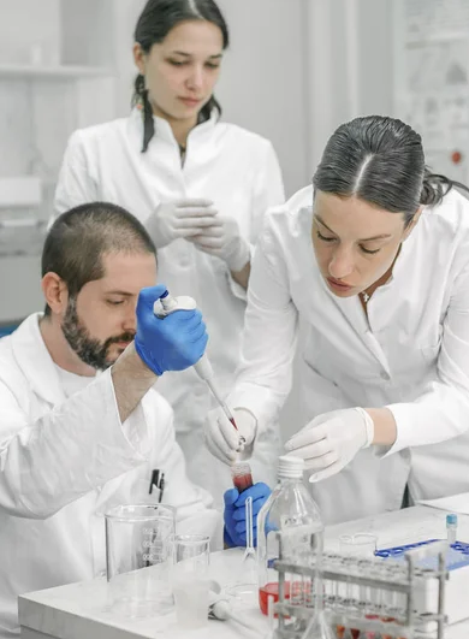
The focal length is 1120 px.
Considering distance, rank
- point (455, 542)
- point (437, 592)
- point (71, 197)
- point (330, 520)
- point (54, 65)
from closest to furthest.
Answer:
1. point (437, 592)
2. point (455, 542)
3. point (330, 520)
4. point (71, 197)
5. point (54, 65)

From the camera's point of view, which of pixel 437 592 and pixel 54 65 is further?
pixel 54 65

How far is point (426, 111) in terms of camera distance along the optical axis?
379cm

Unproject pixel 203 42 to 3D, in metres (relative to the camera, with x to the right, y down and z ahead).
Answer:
(-0.07, -0.64, 2.60)

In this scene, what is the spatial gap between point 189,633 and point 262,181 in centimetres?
167

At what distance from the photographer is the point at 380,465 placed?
7.09ft

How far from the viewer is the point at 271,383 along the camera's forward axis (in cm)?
217

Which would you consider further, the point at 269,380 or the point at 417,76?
the point at 417,76

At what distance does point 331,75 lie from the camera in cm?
410

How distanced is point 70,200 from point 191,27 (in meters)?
0.50

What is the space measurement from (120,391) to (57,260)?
1.47ft

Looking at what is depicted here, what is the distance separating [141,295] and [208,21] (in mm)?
1160

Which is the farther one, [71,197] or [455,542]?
[71,197]

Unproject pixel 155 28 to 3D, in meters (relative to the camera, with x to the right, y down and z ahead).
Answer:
(-0.18, -0.68, 2.60)

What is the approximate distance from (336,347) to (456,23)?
6.26 ft

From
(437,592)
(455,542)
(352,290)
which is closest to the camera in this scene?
(437,592)

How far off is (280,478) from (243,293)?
51.8 inches

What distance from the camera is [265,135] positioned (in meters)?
4.05

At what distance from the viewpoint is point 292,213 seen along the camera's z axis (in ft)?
6.87

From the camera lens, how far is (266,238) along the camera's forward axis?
2.13 meters

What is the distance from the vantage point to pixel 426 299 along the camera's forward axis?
6.72 feet

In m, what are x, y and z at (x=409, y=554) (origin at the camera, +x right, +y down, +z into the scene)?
(0.19, 0.26, 1.22)

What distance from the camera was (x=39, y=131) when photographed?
3464mm
